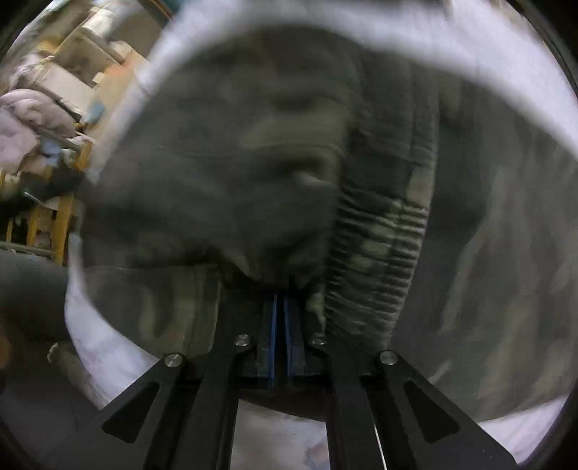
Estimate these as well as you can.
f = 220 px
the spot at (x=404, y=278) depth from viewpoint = 3.1 inches
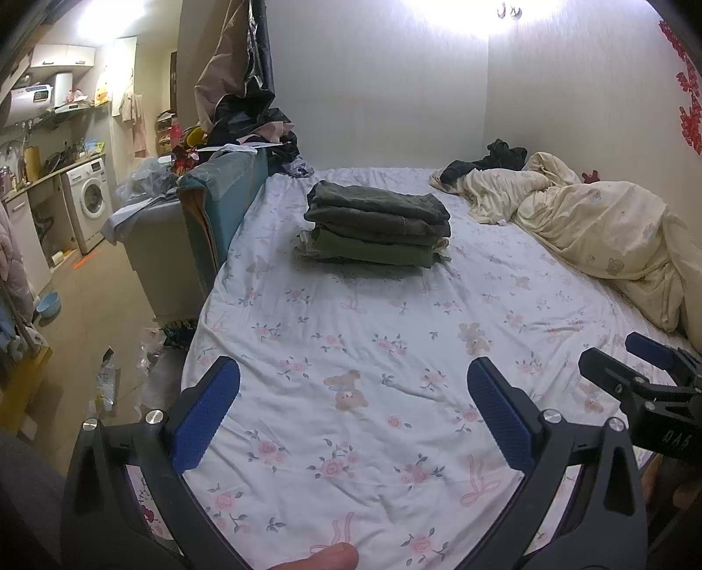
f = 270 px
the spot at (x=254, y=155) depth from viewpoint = 32.4 inches
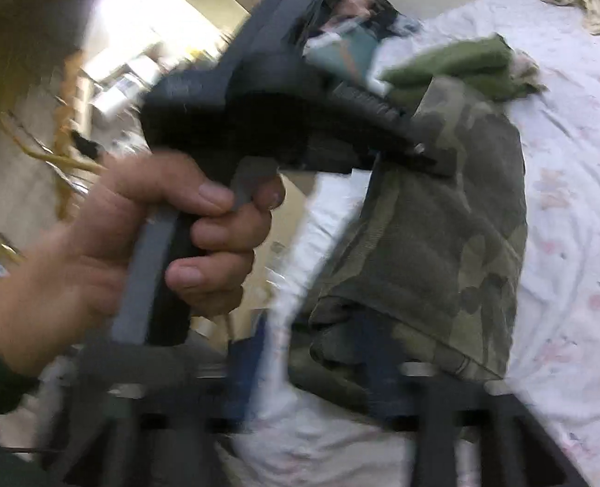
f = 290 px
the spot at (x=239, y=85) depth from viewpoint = 3.5 inches
